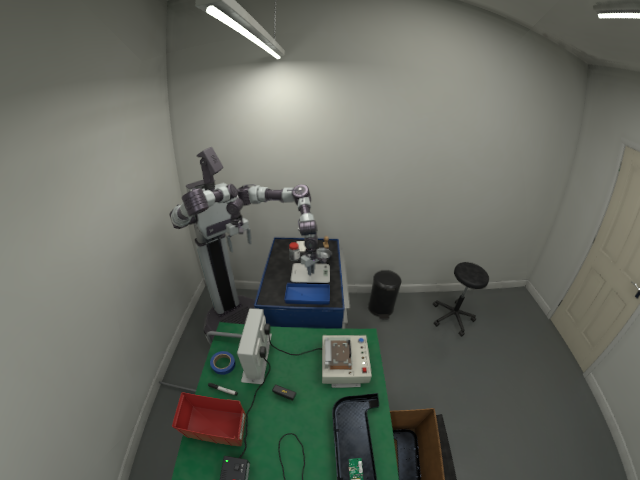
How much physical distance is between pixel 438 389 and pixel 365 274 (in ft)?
4.088

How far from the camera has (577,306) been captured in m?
1.689

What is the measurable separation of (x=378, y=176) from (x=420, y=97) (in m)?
0.698

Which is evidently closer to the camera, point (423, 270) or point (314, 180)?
point (314, 180)

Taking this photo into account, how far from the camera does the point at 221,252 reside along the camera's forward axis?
5.613ft

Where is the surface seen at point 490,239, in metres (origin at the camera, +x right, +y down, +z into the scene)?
(1.693, -0.005, 2.250)

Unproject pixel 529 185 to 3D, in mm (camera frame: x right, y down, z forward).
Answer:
(1998, -520, 1930)

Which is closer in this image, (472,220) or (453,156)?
(453,156)

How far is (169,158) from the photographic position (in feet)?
5.885

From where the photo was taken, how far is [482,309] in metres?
2.314

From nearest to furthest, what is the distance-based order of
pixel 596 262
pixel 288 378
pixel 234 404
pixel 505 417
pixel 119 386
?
1. pixel 234 404
2. pixel 288 378
3. pixel 119 386
4. pixel 505 417
5. pixel 596 262

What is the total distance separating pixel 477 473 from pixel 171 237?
9.344ft

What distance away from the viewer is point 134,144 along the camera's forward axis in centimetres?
133.1

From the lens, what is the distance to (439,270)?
8.025ft

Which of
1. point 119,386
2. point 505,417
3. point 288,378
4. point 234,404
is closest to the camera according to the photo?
point 234,404

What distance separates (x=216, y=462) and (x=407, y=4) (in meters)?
2.700

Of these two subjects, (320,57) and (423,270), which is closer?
(320,57)

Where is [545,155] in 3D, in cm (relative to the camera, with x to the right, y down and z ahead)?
(212.4, -79.6, 175.9)

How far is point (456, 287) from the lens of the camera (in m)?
2.552

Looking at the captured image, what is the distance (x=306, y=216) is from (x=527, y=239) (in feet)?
8.153

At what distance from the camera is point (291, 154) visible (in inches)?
74.36

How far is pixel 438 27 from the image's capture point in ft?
4.361

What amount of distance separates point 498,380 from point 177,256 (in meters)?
2.889
